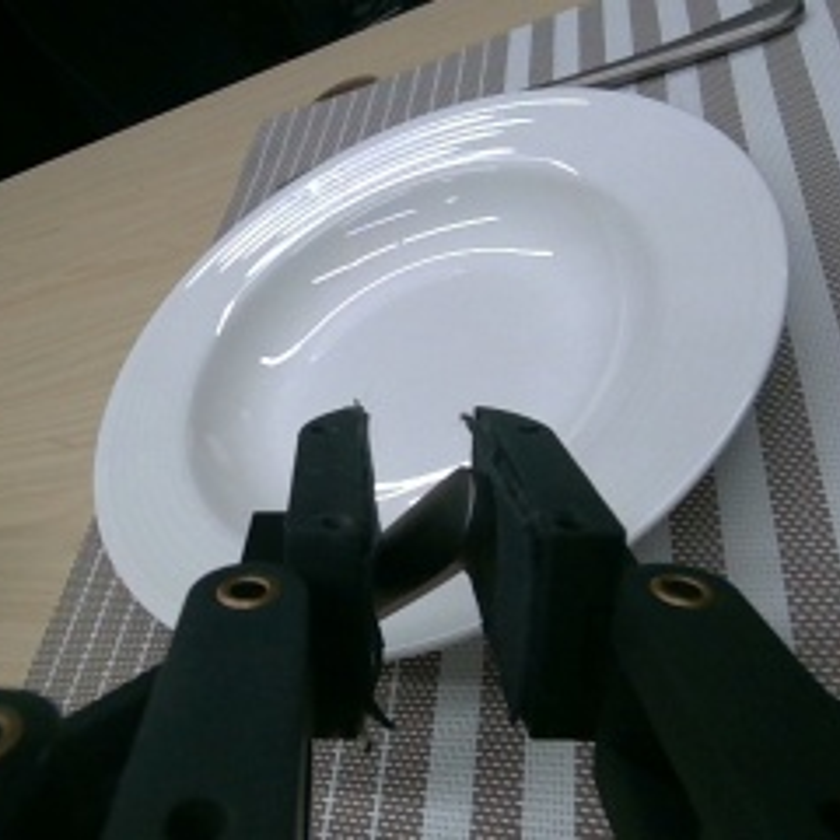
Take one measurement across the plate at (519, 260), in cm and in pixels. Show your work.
Actual size ≈ 20.8 cm
Opposite edges: (111, 403), (785, 273)
Size in pixels = √((785 − 111)² + (403 − 273)²) = 686 px
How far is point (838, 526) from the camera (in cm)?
16.8
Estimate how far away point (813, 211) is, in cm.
22.4
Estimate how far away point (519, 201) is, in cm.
26.3
